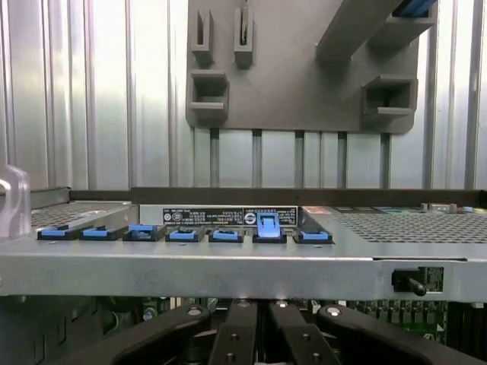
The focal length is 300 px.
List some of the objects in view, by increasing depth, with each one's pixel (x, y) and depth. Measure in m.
metal server chassis: [354, 268], 0.115 m
blue latch module: [319, 236], 0.137 m
blue latch module: [235, 235], 0.140 m
blue latch module: [62, 233], 0.140 m
blue latch module: [141, 233], 0.140 m
blue latch module: [100, 233], 0.140 m
blue latch module: [179, 233], 0.141 m
blue latch module: [268, 230], 0.147 m
clear plastic handle: [15, 220], 0.150 m
gray plastic bracket: [354, 21], 0.200 m
gray plastic bracket: [396, 33], 0.246 m
gray plastic bracket: [243, 51], 0.250 m
gray plastic bracket: [209, 88], 0.255 m
gray plastic bracket: [202, 36], 0.256 m
gray plastic bracket: [386, 98], 0.262 m
green circuit board: [427, 319], 0.263 m

